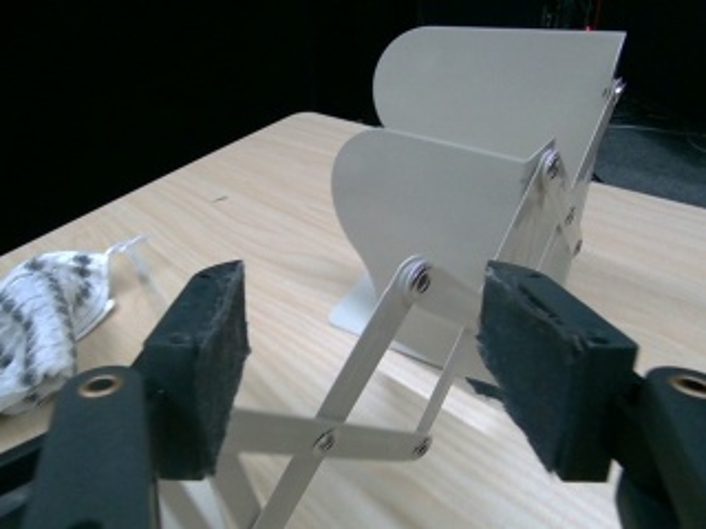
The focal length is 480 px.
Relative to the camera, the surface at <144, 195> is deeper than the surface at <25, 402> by 23.2 cm.
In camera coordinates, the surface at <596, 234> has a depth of 38.9 cm.
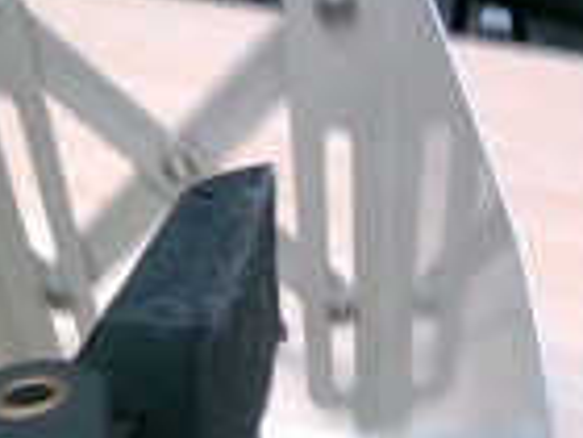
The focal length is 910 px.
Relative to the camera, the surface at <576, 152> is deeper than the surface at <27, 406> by 33.9 cm.
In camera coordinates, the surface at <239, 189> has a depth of 9.8 cm.
